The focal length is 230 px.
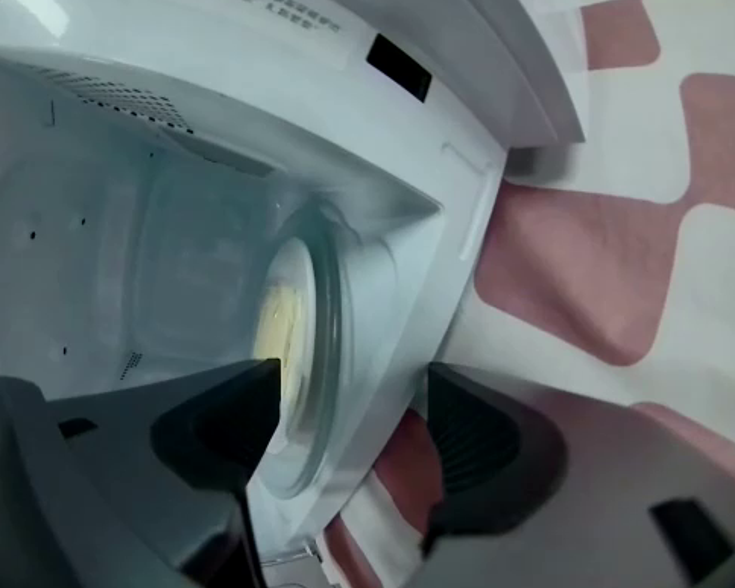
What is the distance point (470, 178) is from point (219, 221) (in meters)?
0.287

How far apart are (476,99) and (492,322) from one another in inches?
3.79

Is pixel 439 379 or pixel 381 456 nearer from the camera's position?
pixel 439 379

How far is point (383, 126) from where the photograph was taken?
0.054 metres

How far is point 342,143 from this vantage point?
0.051 m

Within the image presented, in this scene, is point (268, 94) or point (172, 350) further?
point (172, 350)

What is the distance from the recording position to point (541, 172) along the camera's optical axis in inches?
3.46

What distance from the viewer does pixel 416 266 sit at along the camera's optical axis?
8.9 centimetres

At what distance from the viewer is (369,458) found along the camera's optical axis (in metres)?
0.122

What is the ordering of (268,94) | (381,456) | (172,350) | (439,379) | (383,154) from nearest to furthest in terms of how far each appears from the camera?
1. (268,94)
2. (383,154)
3. (439,379)
4. (381,456)
5. (172,350)

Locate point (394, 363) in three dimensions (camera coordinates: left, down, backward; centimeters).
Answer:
(-1.1, 3.0, -9.8)

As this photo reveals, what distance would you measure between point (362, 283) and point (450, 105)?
0.086m

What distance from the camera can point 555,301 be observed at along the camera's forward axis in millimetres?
83

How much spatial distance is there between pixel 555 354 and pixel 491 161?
8.4cm

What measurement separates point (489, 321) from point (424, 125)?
0.091 m

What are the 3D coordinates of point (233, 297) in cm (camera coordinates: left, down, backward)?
(18.9, 0.9, -29.6)

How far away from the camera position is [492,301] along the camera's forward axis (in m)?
0.107

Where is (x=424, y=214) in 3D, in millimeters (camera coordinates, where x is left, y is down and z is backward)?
(-23, -30, -84)

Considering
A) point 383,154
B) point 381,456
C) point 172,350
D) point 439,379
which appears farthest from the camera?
point 172,350

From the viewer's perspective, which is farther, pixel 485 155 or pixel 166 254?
pixel 166 254

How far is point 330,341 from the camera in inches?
4.67

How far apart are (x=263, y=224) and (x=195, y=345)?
0.211 metres

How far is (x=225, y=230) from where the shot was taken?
0.255 m
